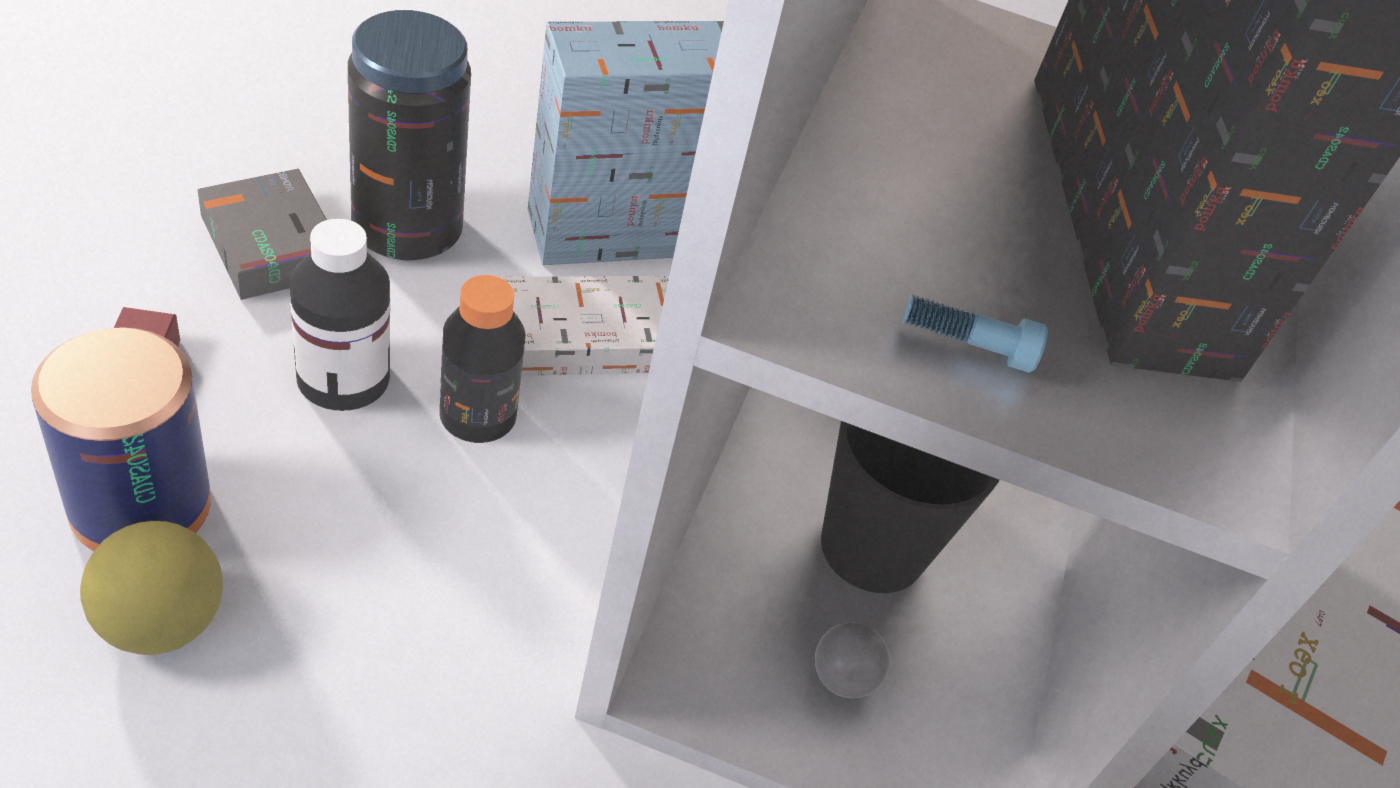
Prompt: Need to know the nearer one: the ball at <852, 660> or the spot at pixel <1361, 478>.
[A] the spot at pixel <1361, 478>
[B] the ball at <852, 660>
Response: [A]

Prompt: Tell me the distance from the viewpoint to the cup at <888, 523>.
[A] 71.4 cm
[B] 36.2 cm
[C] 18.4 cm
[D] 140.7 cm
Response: [A]

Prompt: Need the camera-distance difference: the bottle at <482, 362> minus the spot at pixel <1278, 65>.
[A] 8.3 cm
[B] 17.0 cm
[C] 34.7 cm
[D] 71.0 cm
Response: [C]

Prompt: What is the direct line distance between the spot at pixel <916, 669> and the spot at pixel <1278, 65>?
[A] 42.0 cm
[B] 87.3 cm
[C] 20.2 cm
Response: [A]

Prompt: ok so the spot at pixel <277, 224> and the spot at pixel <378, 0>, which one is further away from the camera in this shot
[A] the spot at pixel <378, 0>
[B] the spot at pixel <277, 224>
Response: [A]

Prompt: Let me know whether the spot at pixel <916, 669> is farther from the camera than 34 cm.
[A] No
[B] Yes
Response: [B]

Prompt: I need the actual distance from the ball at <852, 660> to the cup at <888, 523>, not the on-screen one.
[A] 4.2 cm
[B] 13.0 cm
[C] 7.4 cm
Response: [C]

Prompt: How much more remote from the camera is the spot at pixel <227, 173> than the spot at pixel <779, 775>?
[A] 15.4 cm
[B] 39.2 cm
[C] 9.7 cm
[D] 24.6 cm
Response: [D]

